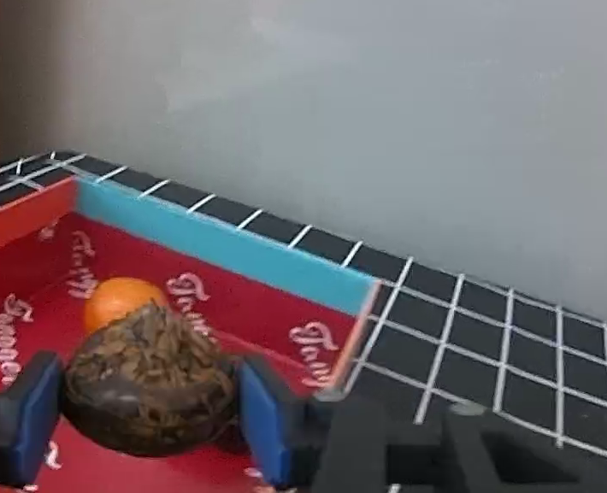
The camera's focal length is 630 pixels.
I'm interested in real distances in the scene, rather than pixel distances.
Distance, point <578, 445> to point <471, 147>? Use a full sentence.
The segment joining point <578, 445> and point <471, 147> has a length of 23.7 centimeters.
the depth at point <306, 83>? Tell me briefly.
Judging by eye, point <306, 83> is 48.6 centimeters from the camera.
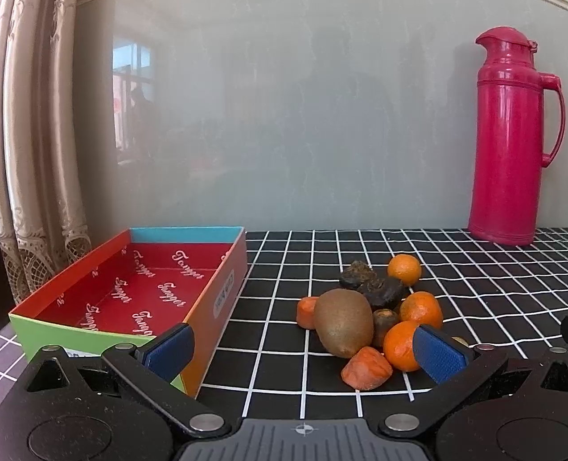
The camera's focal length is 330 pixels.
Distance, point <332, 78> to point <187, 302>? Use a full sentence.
The segment joining point <332, 78> and point <187, 302> has a length of 44.8 centimeters.
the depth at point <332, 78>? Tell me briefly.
Judging by eye, point <332, 78> is 54.9 centimeters from the camera.
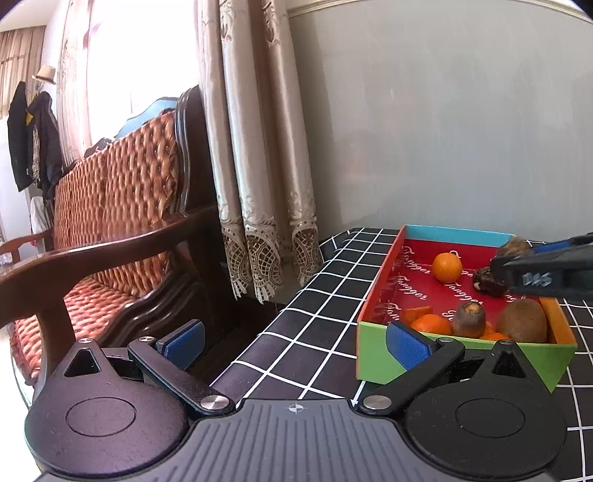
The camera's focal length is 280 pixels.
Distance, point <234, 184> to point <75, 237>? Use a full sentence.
The segment joining point <234, 184> and point <75, 237> has a length of 110.9 centimeters.
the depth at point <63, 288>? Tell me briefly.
Judging by eye, point <63, 288> is 32.2 centimeters from the camera.
